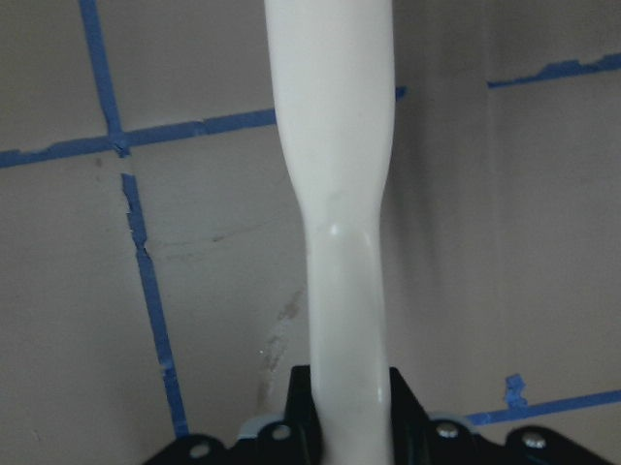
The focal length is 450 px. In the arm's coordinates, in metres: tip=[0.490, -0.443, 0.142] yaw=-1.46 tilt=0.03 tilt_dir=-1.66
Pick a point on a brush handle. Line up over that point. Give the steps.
Brush handle: pixel (331, 46)
Spot straight below the gripper: (345, 394)
Offset right in the image ~ -0.003 m
Offset up in the image ~ 0.115 m
Image right, in the arm's axes = (cos(yaw), sin(yaw)) = (cos(-1.46), sin(-1.46)) = (0.111, -0.994)
Image up, in the arm's axes = (-sin(yaw), cos(yaw)) = (0.994, 0.111)
Move = offset right * image right + offset up * image up = -0.003 * (0.111, -0.994) + 0.115 * (0.994, 0.111) = (0.114, 0.016) m
Goal = tip + move = (0.490, -0.443) + (0.114, 0.016) = (0.604, -0.427) m
Distance to move = sqrt(0.114**2 + 0.016**2) = 0.115 m
Already lined up (within 0.02 m)? 0.115 >= 0.02, so no
